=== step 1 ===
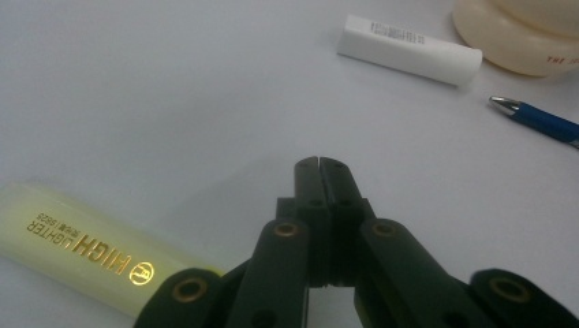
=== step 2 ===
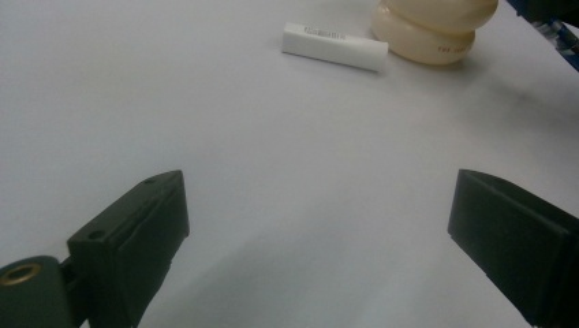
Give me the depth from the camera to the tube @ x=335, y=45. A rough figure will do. 0.25 metres
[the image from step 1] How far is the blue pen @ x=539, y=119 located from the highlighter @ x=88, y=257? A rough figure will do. 0.25 metres
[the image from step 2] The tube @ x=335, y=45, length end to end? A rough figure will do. 0.09 metres
